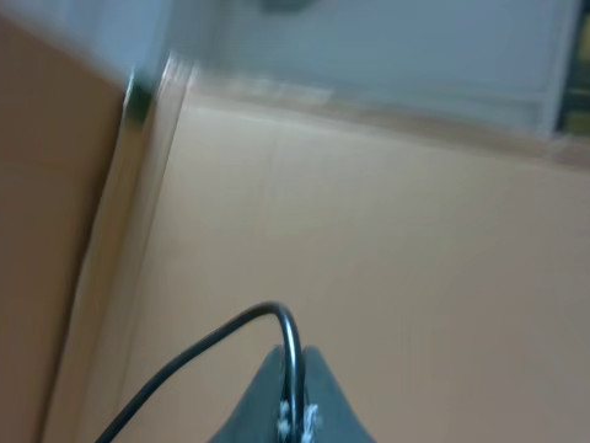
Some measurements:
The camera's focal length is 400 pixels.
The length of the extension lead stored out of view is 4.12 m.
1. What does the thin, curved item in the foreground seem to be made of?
It seems to have a smooth, glossy black plastic or rubber exterior.
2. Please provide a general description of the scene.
A thin, dark, glossy cable-like object rises and bends over near the bottom of the view, with a blurred dark grey, pointed shape behind it. The background is out of focus and consists mostly of a broad beige surface, with a brown area to the left and a pale blue-grey area above.
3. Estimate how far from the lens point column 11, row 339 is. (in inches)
It's about 14.4 inches away.
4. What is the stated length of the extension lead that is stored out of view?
4.12 m
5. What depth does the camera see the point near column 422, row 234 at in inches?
18.5 inches, roughly.
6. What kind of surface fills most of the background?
A plain, blurred beige panel-like surface.
